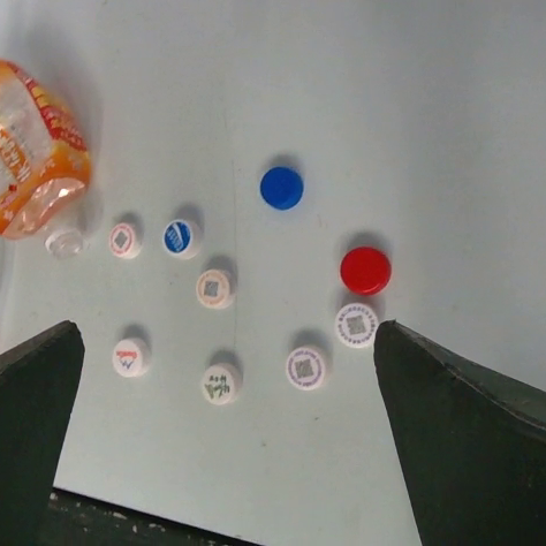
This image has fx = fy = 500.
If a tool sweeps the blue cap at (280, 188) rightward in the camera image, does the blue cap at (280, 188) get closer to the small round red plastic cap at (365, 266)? yes
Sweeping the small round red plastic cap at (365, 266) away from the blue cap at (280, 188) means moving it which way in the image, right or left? right
